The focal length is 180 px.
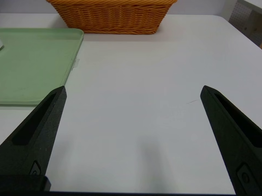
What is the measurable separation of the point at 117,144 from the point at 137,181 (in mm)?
49

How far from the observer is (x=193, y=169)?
0.649 ft

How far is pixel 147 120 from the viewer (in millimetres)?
247

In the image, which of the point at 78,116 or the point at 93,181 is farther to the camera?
the point at 78,116

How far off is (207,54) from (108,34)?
0.785ft

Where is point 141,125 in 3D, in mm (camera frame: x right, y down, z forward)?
(13, 36, 239)

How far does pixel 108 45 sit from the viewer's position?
40.8 centimetres

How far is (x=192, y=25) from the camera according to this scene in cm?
51.3

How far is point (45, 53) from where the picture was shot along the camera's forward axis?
0.362m

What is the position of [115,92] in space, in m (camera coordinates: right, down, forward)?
(-0.026, -0.008, 0.285)

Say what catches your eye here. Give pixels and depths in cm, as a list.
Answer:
- white table (146,122): 24.3 cm

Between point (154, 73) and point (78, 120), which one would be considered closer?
point (78, 120)

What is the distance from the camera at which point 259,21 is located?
80.2cm

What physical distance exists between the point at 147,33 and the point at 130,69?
0.558 ft

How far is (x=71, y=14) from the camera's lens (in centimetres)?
40.4

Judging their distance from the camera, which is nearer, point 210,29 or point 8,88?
point 8,88

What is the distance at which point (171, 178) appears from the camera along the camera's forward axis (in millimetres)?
188

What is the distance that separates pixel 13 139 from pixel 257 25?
3.364ft
